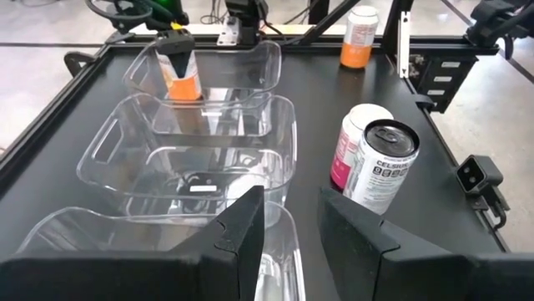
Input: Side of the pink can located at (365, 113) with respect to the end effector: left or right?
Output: right
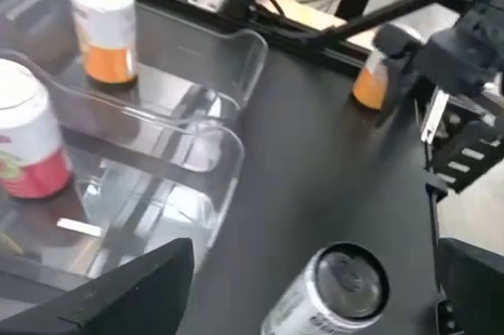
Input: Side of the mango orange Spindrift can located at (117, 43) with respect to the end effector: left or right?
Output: left
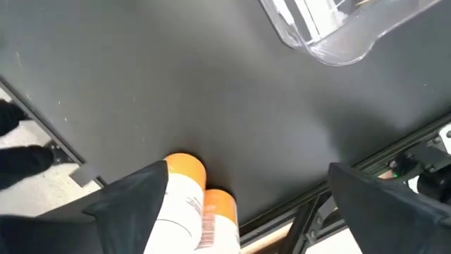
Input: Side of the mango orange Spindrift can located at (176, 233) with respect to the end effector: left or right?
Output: left
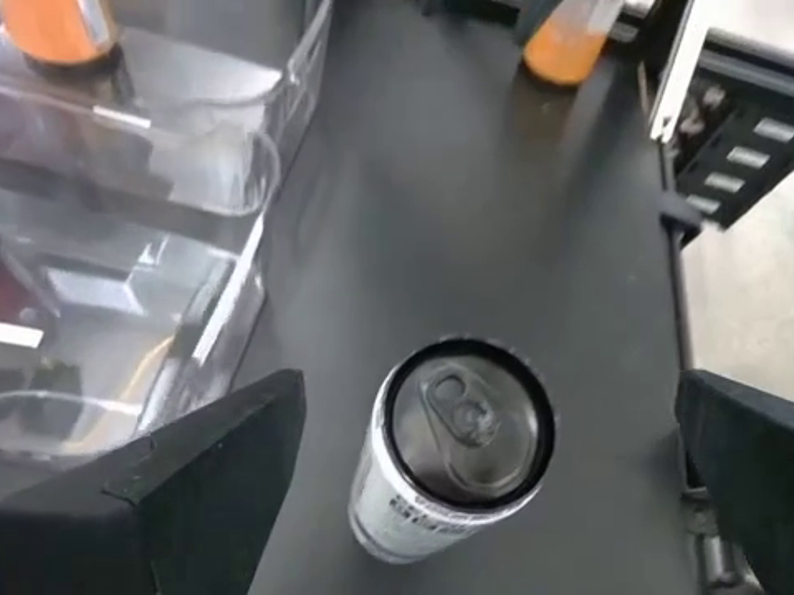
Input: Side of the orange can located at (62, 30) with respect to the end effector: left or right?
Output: left
